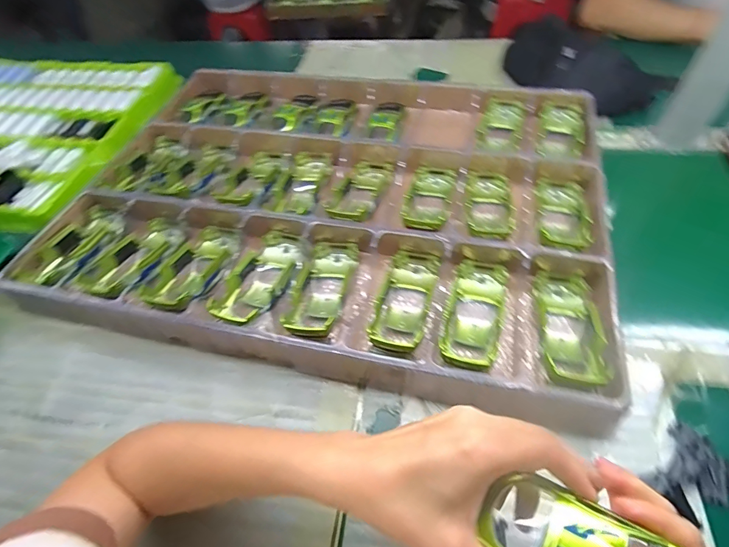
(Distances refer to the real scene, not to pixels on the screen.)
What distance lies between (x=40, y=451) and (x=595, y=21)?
1035 millimetres

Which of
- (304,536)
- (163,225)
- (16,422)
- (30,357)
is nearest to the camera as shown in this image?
(304,536)

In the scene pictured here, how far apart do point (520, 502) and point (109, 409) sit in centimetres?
38.8

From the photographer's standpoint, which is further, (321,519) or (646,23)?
(646,23)

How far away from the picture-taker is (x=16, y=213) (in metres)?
0.572

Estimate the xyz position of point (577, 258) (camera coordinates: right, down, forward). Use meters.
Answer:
(0.220, -0.016, 0.387)

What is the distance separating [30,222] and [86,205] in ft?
0.316

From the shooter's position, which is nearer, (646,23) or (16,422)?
(16,422)

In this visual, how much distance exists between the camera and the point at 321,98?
0.624 m

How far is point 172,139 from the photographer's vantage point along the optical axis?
630 mm

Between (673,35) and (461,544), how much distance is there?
923 mm

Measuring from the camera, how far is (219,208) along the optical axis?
46.7 cm

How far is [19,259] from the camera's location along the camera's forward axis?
0.477m

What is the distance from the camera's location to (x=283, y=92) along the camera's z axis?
65.0 cm

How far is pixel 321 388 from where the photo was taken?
0.389 m

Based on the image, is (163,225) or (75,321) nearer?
(75,321)

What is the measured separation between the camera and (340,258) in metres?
0.470

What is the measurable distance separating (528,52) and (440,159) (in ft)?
0.900

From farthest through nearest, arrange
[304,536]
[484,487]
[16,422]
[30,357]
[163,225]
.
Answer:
1. [163,225]
2. [30,357]
3. [16,422]
4. [304,536]
5. [484,487]

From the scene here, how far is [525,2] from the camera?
1.506 m

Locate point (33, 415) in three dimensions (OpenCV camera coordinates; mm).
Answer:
(-319, 137, 407)

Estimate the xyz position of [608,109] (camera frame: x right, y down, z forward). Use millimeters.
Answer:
(366, -245, 552)

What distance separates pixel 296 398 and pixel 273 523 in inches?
3.97
